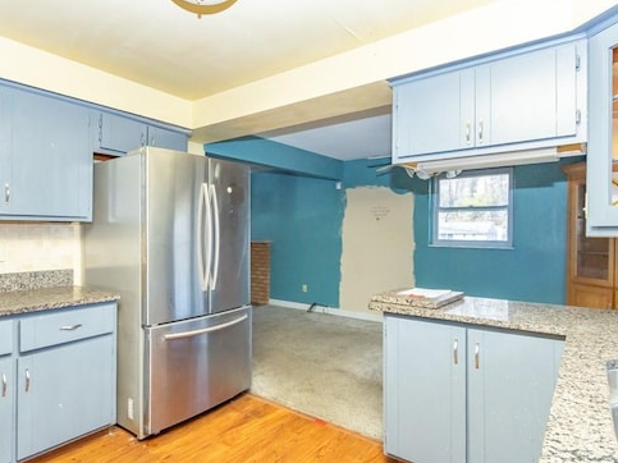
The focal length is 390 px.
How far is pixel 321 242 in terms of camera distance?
19.9 ft

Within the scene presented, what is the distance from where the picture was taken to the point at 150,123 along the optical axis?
9.39 ft

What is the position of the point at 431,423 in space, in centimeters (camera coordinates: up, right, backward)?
(-97, 61, -197)

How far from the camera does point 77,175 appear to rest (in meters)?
2.43

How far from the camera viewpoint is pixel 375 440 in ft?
7.78

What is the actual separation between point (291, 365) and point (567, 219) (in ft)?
9.94

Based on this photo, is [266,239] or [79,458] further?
[266,239]

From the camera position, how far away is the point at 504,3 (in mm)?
1884

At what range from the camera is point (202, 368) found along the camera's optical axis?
2552 millimetres

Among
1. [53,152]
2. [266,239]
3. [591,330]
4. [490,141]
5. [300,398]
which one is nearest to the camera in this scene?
[591,330]

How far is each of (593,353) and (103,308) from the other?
2388 millimetres

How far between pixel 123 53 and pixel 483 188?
3969mm

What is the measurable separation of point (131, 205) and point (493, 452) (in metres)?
2.32

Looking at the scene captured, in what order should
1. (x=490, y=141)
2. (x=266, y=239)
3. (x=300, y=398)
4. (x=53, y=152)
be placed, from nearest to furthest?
(x=490, y=141), (x=53, y=152), (x=300, y=398), (x=266, y=239)

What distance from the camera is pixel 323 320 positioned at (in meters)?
5.51

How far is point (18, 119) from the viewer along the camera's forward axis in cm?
215

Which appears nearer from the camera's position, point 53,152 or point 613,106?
point 613,106

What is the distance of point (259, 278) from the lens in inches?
267

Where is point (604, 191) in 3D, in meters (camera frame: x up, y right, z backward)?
(0.17, 1.22, -1.69)

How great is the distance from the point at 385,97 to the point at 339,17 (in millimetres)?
652

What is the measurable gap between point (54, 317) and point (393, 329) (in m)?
1.86

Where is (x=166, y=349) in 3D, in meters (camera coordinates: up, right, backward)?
(-0.74, -0.88, -2.33)

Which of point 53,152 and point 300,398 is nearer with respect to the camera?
point 53,152
